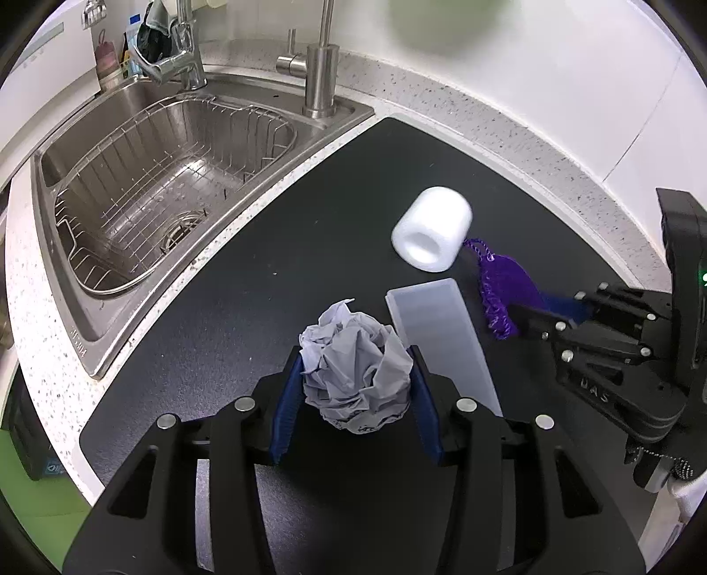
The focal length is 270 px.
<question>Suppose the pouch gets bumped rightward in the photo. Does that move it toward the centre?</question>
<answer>no</answer>
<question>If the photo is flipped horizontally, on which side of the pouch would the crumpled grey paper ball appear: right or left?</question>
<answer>right</answer>
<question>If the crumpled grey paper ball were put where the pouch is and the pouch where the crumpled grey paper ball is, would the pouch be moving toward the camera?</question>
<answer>yes</answer>
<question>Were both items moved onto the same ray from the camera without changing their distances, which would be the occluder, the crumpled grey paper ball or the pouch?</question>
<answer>the crumpled grey paper ball</answer>
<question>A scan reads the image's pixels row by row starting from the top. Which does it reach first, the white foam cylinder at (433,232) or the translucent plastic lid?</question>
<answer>the white foam cylinder</answer>
